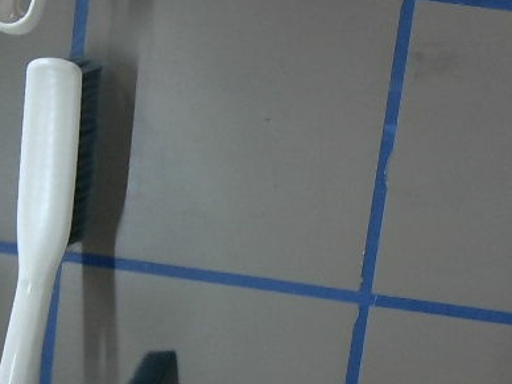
[request] how much up/down does the arm need to go, in the tool frame, to face the white brush handle at (54,79) straight on
Answer in cm. Use signs: + is up.
[reply] 7.5
[request] Need to know: does aligning with the white brush handle at (54,79) require a leftward move of the jaws?
[reply] yes
[request] The white brush handle at (54,79): how far in front of the fingers, along the direction the hand points, in cm?
[reply] 27.0
